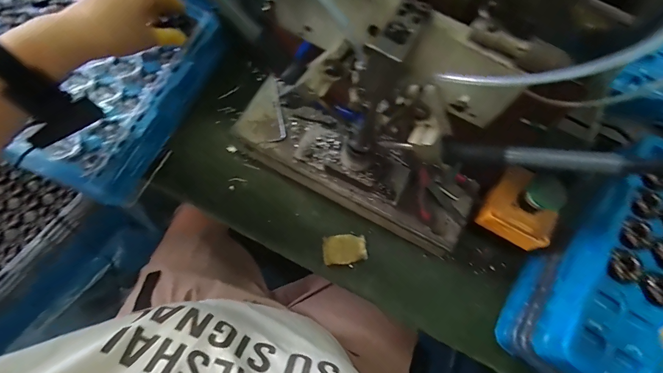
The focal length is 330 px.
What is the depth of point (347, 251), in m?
0.40
